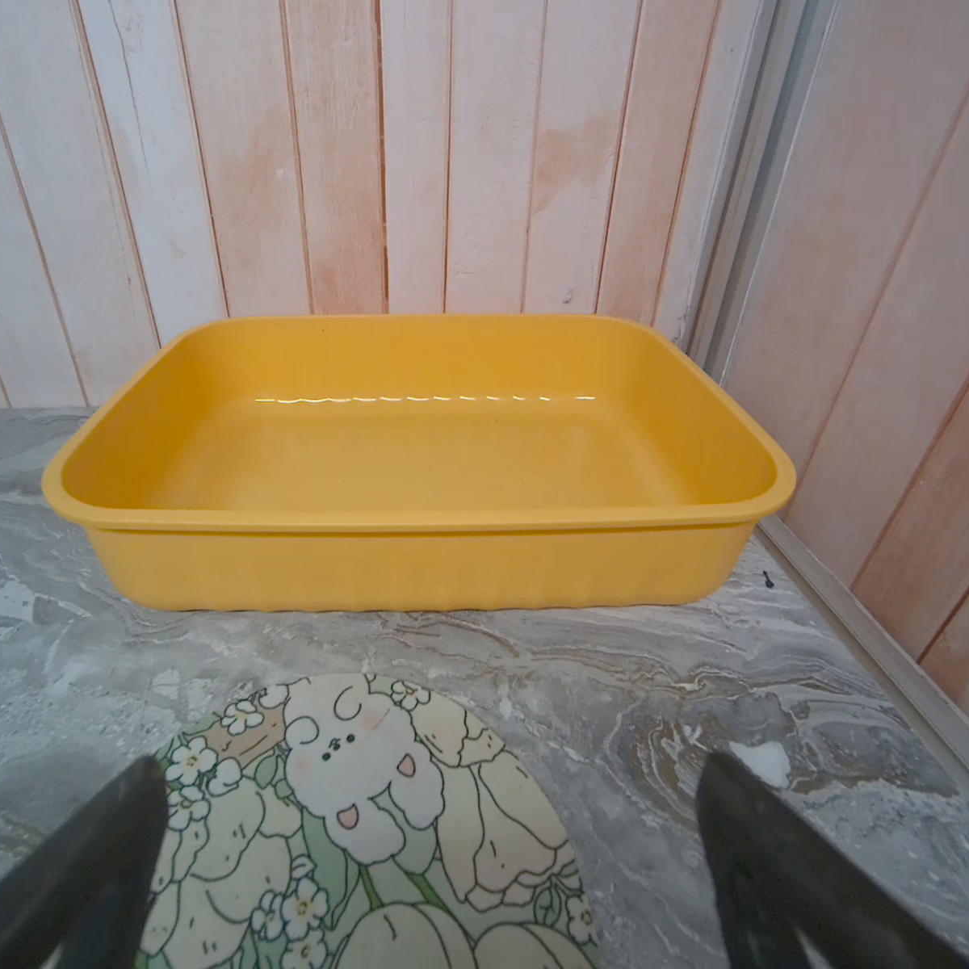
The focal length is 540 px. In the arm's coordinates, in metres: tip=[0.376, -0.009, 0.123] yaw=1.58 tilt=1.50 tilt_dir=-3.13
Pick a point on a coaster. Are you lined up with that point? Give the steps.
Coaster: pixel (367, 839)
Where the gripper would land, going straight down: below the picture
Offset right in the picture ≈ -0.030 m
Offset up in the picture ≈ 0.049 m
Picture right, in the arm's axes = (cos(yaw), sin(yaw)) = (cos(1.58), sin(1.58)) = (-0.009, 1.000)
Picture up, in the arm's axes = (-sin(yaw), cos(yaw)) = (-1.000, -0.009)
Move = offset right × picture right + offset up × picture up = -0.030 × (-0.009, 1.000) + 0.049 × (-1.000, -0.009) = (-0.049, -0.030) m
Target = tip + move = (0.376, -0.009) + (-0.049, -0.030) = (0.327, -0.039) m
Length of the move = √((-0.049)² + (-0.030)²) = 0.057 m
Lined up (within 0.02 m)? 0.057 ≥ 0.02, so no
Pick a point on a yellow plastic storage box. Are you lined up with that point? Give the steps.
Yellow plastic storage box: pixel (319, 462)
Where the gripper would land, going straight down: below the picture
Offset right in the picture ≈ -0.091 m
Offset up in the picture ≈ 0.282 m
Picture right, in the arm's axes = (cos(yaw), sin(yaw)) = (cos(1.58), sin(1.58)) = (-0.009, 1.000)
Picture up, in the arm's axes = (-sin(yaw), cos(yaw)) = (-1.000, -0.009)
Move = offset right × picture right + offset up × picture up = -0.091 × (-0.009, 1.000) + 0.282 × (-1.000, -0.009) = (-0.281, -0.094) m
Target = tip + move = (0.376, -0.009) + (-0.281, -0.094) = (0.095, -0.103) m
Length of the move = √((-0.281)² + (-0.094)²) = 0.296 m
Lined up (within 0.02 m)? 0.296 ≥ 0.02, so no
